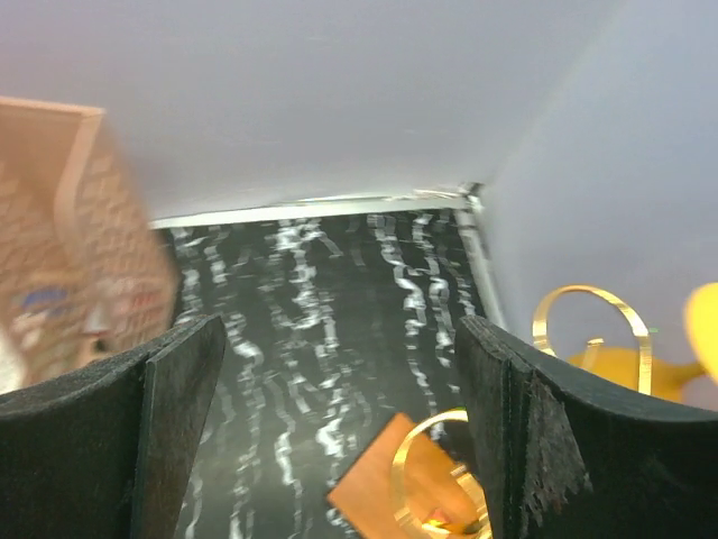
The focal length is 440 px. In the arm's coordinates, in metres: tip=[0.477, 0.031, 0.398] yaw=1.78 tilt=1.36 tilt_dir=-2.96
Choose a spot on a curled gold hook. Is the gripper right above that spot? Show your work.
Curled gold hook: pixel (636, 325)
Where the gripper would land: (299, 446)
Gap right in the picture ≈ 0.301 m
Gap up in the picture ≈ 0.086 m
Picture right, in the arm's axes = (cos(yaw), sin(yaw)) = (cos(1.78), sin(1.78)) = (-0.208, 0.978)
Picture up, in the arm's axes = (-sin(yaw), cos(yaw)) = (-0.978, -0.208)
Move = gap right × picture right + gap up × picture up = 0.301 × (-0.208, 0.978) + 0.086 × (-0.978, -0.208) = (-0.147, 0.276) m
Goal = tip + move = (0.477, 0.031) + (-0.147, 0.276) = (0.330, 0.307) m
Distance to move = √((-0.147)² + 0.276²) = 0.313 m
Lined up (within 0.02 m)? 0.313 ≥ 0.02, so no
